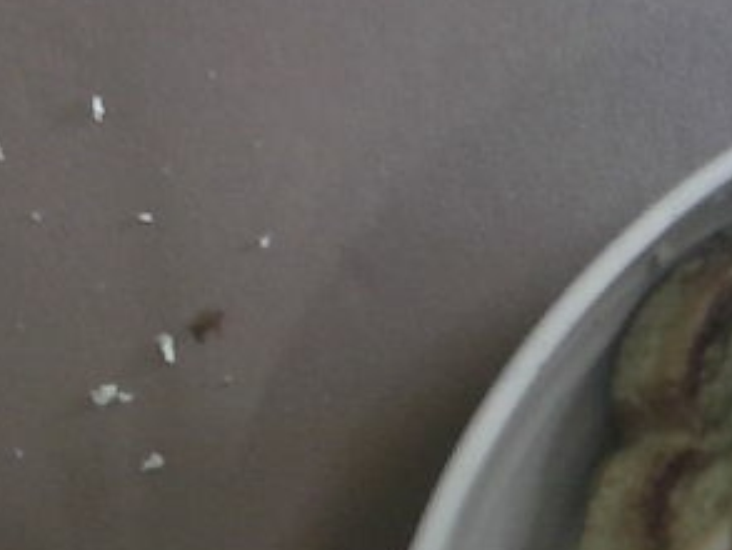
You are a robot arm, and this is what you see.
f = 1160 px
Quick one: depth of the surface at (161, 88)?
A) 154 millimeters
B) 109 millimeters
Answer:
A
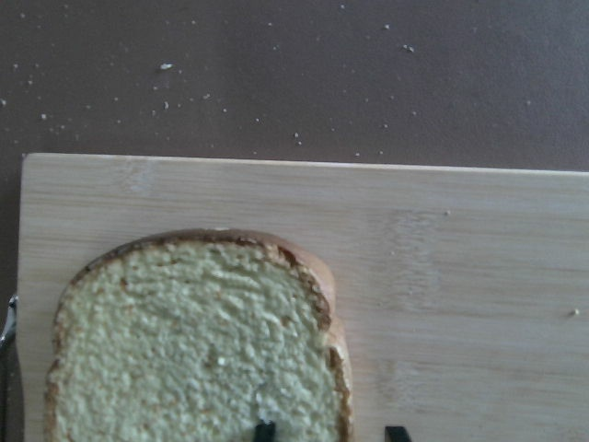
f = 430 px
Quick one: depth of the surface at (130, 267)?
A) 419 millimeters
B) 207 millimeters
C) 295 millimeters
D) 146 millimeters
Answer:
D
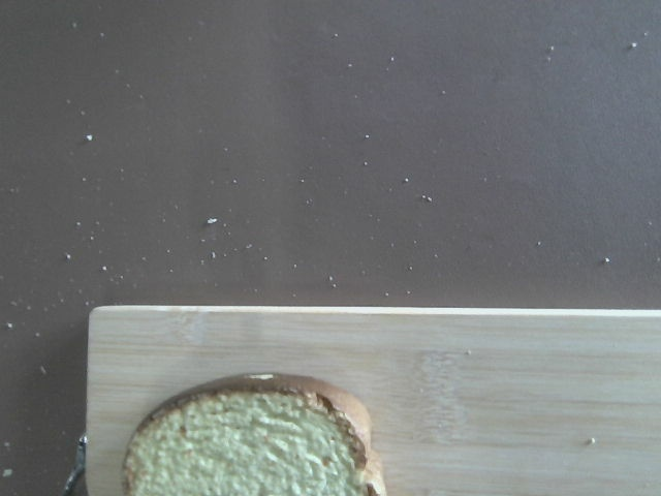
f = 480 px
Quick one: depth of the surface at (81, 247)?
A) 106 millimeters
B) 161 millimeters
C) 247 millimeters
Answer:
C
